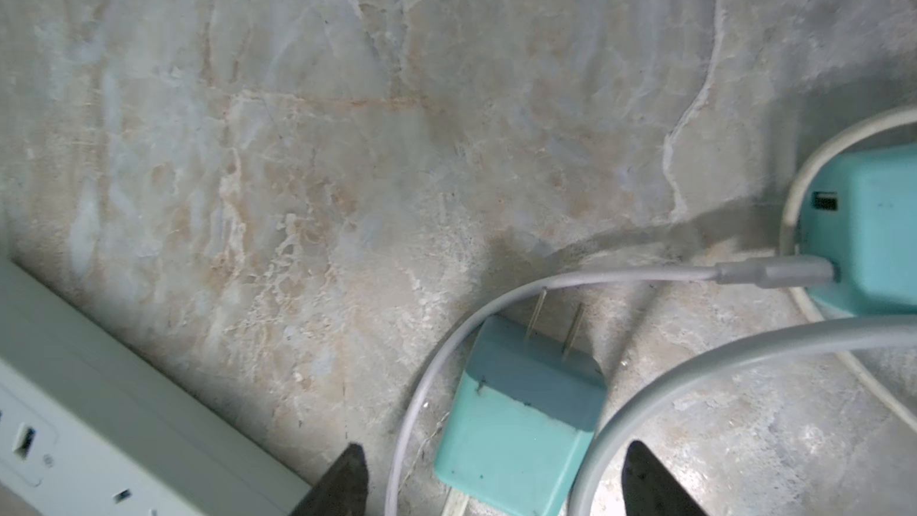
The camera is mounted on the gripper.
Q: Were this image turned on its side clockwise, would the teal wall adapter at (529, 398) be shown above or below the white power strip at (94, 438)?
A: below
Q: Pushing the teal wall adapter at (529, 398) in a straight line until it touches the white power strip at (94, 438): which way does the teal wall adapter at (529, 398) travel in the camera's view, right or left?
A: left
